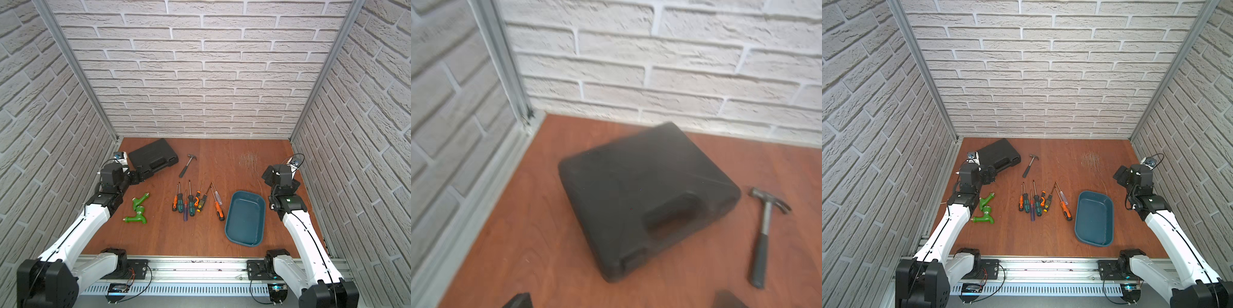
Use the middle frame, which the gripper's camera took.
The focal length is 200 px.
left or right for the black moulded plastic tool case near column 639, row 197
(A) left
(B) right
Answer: (B) right
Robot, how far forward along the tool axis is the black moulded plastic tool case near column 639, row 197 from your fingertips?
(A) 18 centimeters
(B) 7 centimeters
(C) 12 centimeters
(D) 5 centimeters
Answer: (A) 18 centimeters
